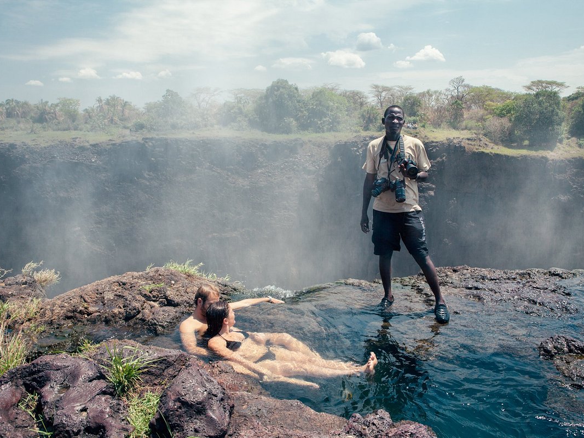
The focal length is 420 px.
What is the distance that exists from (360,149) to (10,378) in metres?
15.5

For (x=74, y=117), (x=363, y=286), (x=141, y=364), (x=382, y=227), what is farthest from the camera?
(x=74, y=117)

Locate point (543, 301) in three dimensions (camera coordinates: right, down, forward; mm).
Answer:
(2729, 893, 4441)

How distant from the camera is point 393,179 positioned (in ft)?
13.5

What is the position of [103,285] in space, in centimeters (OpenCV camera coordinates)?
(-247, 87, 558)

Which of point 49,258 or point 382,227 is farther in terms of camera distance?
point 49,258

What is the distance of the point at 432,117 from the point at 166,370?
18.9 meters

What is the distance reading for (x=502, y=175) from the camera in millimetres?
14971

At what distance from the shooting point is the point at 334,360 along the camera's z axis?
3408mm

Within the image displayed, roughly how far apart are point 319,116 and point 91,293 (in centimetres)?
1618

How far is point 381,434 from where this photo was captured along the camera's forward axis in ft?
7.16

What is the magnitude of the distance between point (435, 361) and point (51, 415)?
8.48ft

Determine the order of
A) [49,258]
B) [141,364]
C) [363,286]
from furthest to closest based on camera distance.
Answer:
[49,258], [363,286], [141,364]

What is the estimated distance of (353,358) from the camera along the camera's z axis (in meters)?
3.41

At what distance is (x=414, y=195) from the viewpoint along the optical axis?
163 inches

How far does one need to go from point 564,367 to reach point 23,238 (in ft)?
67.2

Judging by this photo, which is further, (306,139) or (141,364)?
(306,139)

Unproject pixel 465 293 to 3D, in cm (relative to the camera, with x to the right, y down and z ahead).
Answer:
(207, 89, 491)

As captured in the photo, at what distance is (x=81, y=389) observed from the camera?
7.41 feet

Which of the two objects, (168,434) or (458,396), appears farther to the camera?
(458,396)

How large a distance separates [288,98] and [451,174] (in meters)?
8.63

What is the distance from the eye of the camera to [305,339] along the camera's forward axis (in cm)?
380

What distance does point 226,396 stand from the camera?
2.33m
